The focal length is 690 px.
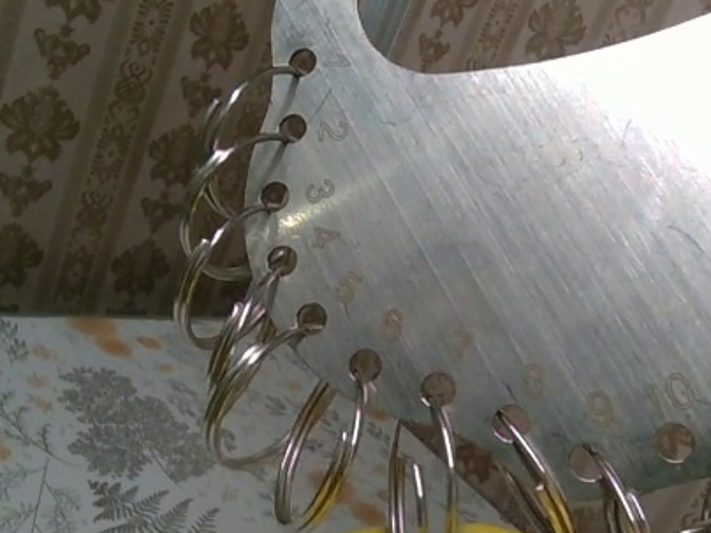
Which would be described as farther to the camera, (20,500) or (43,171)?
(43,171)

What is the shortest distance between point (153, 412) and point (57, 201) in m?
0.26

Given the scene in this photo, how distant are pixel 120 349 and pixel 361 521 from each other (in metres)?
0.28

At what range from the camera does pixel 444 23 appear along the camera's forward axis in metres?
0.78

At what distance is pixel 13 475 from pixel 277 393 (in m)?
0.27

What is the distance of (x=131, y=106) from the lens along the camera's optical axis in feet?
2.32

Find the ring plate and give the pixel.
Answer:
(590, 226)

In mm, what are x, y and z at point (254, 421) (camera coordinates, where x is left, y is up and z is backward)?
(90, -140, -627)

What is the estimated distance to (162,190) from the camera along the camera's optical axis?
772 mm

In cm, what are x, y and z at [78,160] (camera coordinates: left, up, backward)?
(26.9, 10.2, -70.1)

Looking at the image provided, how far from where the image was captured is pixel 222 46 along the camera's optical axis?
737mm

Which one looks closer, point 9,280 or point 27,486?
point 27,486

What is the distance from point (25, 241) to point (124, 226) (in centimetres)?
9.8

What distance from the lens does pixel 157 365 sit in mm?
653

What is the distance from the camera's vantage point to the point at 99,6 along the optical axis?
0.65 meters

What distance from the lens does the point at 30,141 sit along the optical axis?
66.4cm

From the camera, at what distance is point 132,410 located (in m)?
0.57

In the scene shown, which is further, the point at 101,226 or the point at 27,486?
the point at 101,226
